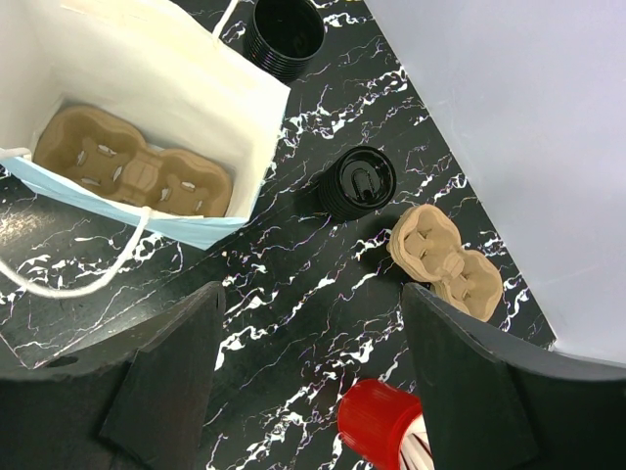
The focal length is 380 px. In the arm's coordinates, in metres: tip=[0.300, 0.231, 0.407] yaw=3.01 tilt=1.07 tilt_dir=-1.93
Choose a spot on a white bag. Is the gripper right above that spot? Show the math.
White bag: pixel (135, 59)
Going straight down, the gripper lands at: (201, 297)
Offset right in the image ≈ -0.086 m
Offset up in the image ≈ 0.205 m
Image right, in the arm's axes = (cos(yaw), sin(yaw)) = (cos(3.01), sin(3.01)) = (-0.991, 0.131)
Image up, in the arm's axes = (-sin(yaw), cos(yaw)) = (-0.131, -0.991)
Move = offset right * image right + offset up * image up = -0.086 * (-0.991, 0.131) + 0.205 * (-0.131, -0.991) = (0.058, -0.214) m
Goal = tip + move = (0.300, 0.231) + (0.058, -0.214) = (0.358, 0.017) m
Length of the move = sqrt(0.058^2 + (-0.214)^2) = 0.222 m
Lined up (within 0.02 m)? 0.222 >= 0.02, so no
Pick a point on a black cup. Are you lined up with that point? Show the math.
Black cup: pixel (357, 186)
Going straight down, the gripper lands at: (201, 297)
Offset right in the image ≈ 0.196 m
Offset up in the image ≈ 0.152 m
Image right, in the arm's axes = (cos(yaw), sin(yaw)) = (cos(3.01), sin(3.01)) = (-0.991, 0.131)
Image up, in the arm's axes = (-sin(yaw), cos(yaw)) = (-0.131, -0.991)
Move = offset right * image right + offset up * image up = 0.196 * (-0.991, 0.131) + 0.152 * (-0.131, -0.991) = (-0.214, -0.125) m
Goal = tip + move = (0.300, 0.231) + (-0.214, -0.125) = (0.086, 0.106) m
Length of the move = sqrt((-0.214)^2 + (-0.125)^2) = 0.248 m
Lined up (within 0.02 m)? 0.248 >= 0.02, so no
